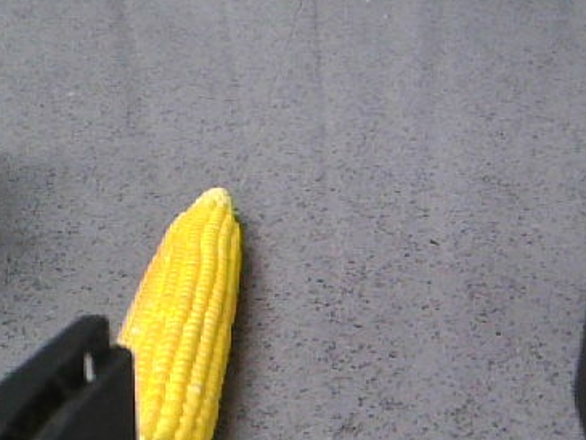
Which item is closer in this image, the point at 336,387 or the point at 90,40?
the point at 336,387

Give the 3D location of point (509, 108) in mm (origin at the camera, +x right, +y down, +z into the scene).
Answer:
(159, -82, 568)

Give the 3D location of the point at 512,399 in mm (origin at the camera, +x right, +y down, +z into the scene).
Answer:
(101, 82, 369)

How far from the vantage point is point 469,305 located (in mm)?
417

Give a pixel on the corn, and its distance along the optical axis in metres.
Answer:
[190, 338], 0.350 metres

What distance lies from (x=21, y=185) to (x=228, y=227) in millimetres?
177

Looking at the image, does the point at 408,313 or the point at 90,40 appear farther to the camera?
the point at 90,40

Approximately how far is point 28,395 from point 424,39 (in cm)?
61.4

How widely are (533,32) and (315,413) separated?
0.431 m

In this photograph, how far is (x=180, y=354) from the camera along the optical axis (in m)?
0.343

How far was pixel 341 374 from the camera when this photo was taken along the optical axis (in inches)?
15.21

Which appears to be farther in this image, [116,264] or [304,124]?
[304,124]

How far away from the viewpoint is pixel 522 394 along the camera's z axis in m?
0.371

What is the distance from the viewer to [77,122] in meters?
0.583

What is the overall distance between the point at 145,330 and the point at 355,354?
10.5 centimetres

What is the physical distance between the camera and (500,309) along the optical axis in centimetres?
41.3

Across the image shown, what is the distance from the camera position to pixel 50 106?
60.4 centimetres

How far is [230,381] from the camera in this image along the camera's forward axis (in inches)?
15.30
